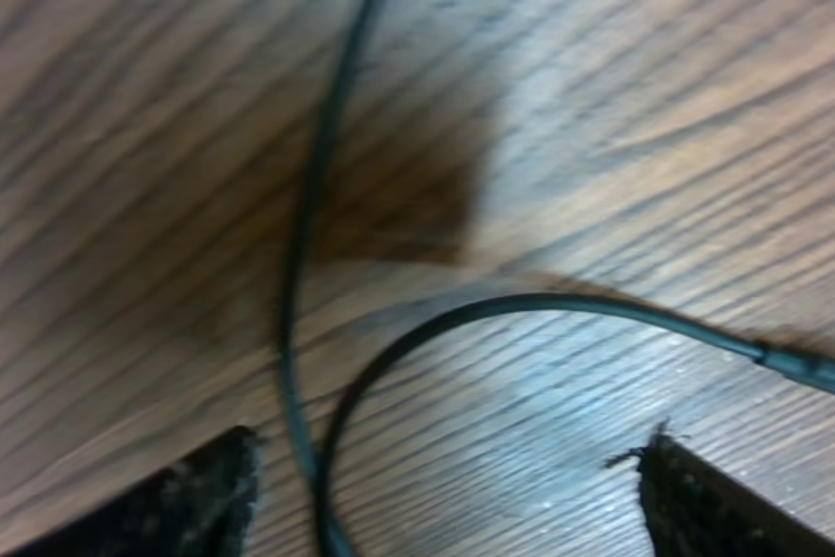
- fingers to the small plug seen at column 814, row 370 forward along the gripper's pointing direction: 4.0 cm
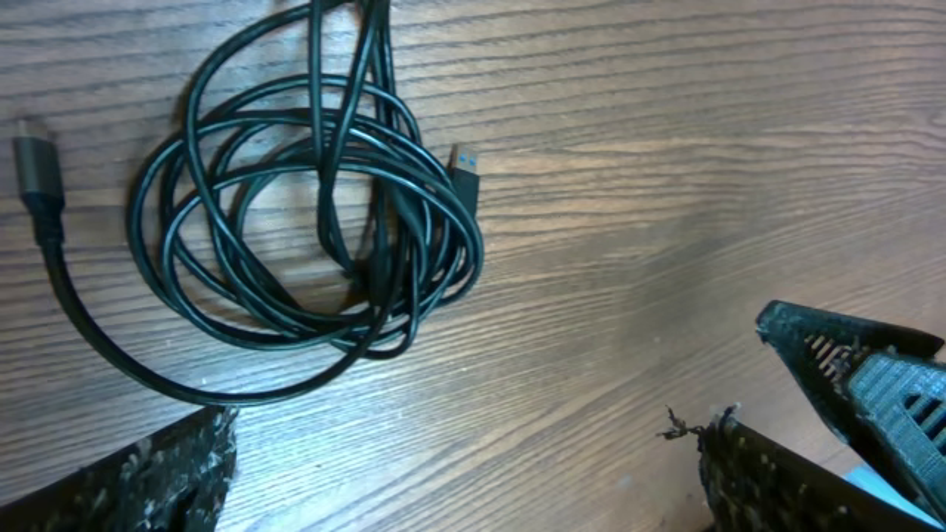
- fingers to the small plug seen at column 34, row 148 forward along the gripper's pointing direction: 8.5 cm
